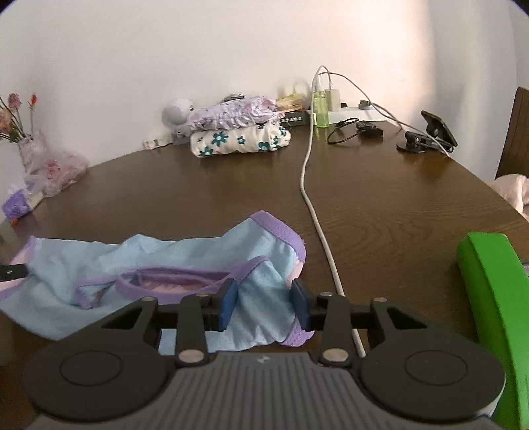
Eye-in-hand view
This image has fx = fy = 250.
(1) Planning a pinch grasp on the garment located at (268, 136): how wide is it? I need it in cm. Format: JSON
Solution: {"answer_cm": 4.4}
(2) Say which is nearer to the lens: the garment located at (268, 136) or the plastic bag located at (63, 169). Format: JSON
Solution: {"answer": "garment"}
